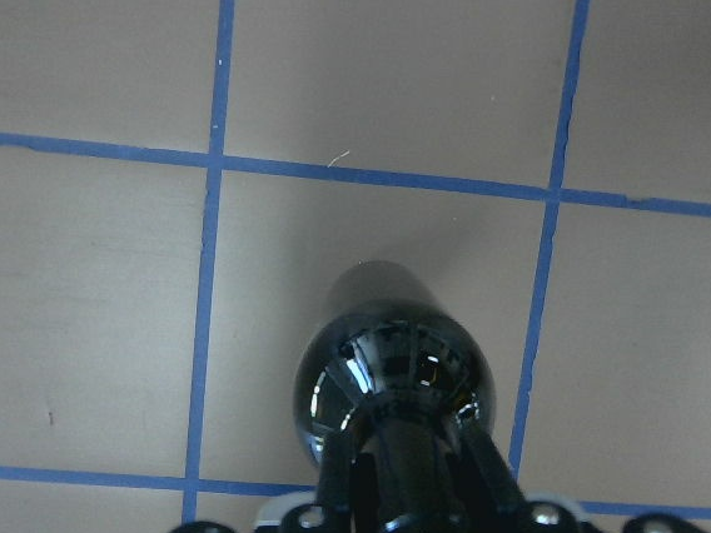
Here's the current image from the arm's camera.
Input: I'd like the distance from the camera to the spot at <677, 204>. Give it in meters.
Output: 0.420 m
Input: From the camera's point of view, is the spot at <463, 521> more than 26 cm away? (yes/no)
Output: No
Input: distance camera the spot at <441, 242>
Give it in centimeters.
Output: 41.6 cm
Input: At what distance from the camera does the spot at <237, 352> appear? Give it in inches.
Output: 16.6 in
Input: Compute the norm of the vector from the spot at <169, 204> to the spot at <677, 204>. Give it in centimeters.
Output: 36.6 cm
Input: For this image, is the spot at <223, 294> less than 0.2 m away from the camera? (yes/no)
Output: No
